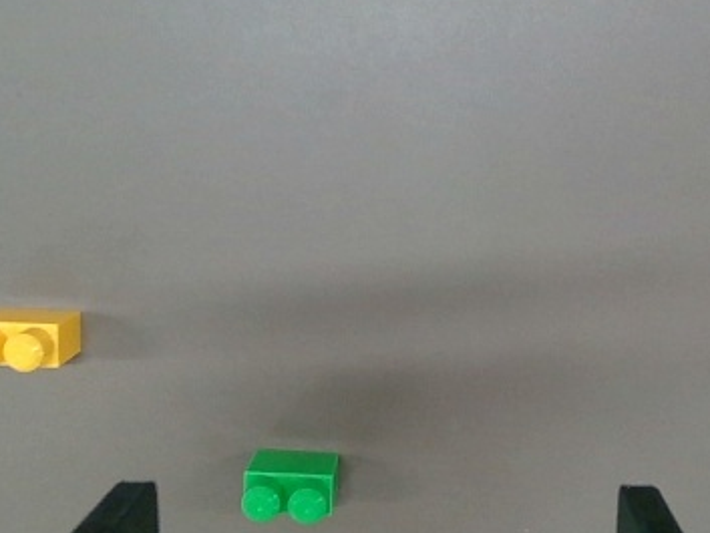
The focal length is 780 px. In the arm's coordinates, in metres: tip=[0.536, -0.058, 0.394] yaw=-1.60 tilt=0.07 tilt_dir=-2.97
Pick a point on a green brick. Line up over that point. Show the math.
Green brick: at (298, 481)
Going straight down, the gripper lands at: (419, 208)
Gap right in the image: about -0.088 m
Gap up in the image: about -0.184 m
Image right, in the arm's axes = (cos(yaw), sin(yaw)) = (cos(-1.60), sin(-1.60)) = (-0.029, -1.000)
Image up, in the arm's axes = (-sin(yaw), cos(yaw)) = (1.000, -0.029)
Move = gap right * image right + gap up * image up = -0.088 * (-0.029, -1.000) + (-0.184) * (1.000, -0.029) = (-0.181, 0.093) m
New position = tip + move = (0.536, -0.058) + (-0.181, 0.093) = (0.355, 0.035) m
Length of the move = sqrt((-0.181)^2 + 0.093^2) = 0.203 m
Lined up already (within 0.02 m)? 0.203 >= 0.02, so no
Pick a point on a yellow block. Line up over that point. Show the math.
Yellow block: at (29, 340)
Going straight down, the gripper lands at: (419, 208)
Gap right in the image: about -0.260 m
Gap up in the image: about -0.076 m
Image right, in the arm's axes = (cos(yaw), sin(yaw)) = (cos(-1.60), sin(-1.60)) = (-0.029, -1.000)
Image up, in the arm's axes = (-sin(yaw), cos(yaw)) = (1.000, -0.029)
Move = gap right * image right + gap up * image up = -0.260 * (-0.029, -1.000) + (-0.076) * (1.000, -0.029) = (-0.068, 0.262) m
New position = tip + move = (0.536, -0.058) + (-0.068, 0.262) = (0.468, 0.204) m
Length of the move = sqrt((-0.068)^2 + 0.262^2) = 0.271 m
Lined up already (within 0.02 m)? 0.271 >= 0.02, so no
